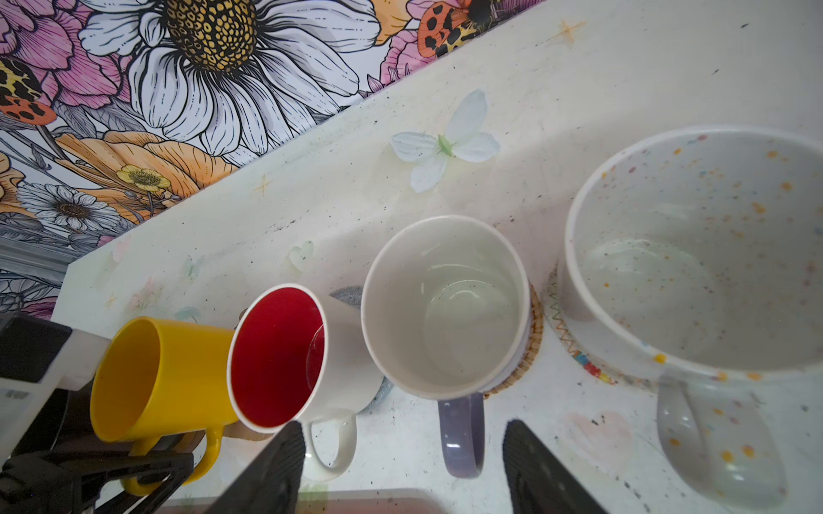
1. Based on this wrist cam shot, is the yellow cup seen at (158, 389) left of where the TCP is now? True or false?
True.
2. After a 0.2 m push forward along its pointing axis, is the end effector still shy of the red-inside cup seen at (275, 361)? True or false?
False.
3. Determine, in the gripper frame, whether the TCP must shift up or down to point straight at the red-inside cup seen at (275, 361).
Down.
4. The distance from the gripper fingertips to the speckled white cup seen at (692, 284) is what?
0.188 m.
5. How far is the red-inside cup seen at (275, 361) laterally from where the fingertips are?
Left: 0.102 m.
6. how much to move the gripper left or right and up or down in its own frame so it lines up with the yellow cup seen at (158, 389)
Left: 0.165 m; down: 0.065 m.
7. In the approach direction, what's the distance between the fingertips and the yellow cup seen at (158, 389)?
0.074 m.
